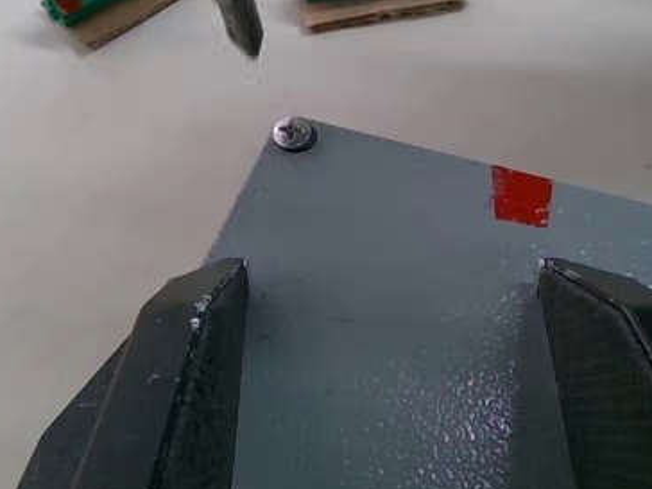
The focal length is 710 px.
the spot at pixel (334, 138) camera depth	12cm.
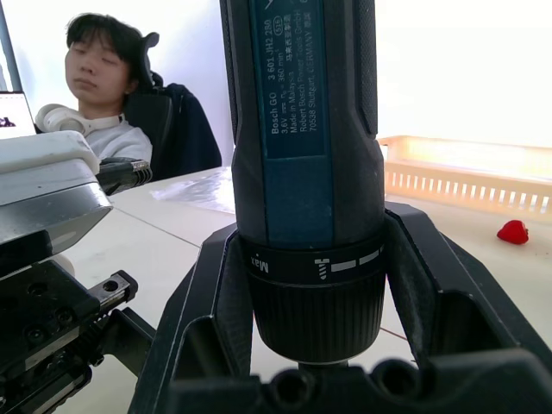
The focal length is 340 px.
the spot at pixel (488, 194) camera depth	49cm.
